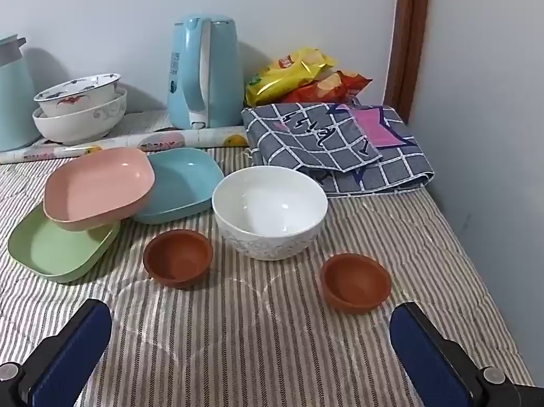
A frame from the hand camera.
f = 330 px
Does the blue kettle need to move down or up in the image so that it reaches the white bowl at 270,211?
down
Compared to the blue thermos jug, does the blue kettle lie to the left or the right in this wrist-camera image?
right
Seen from the wrist camera, is moving the blue plate at 184,182 toward the white bowl at 270,211 a move to the right or to the left?
right
To get to the pink plate at 98,187 in this view, which way must the blue plate at 184,182 slide, left or right?
left
Toward the checked cloth at 338,144: must the green plate at 61,243 shift left or right in the frame?
right
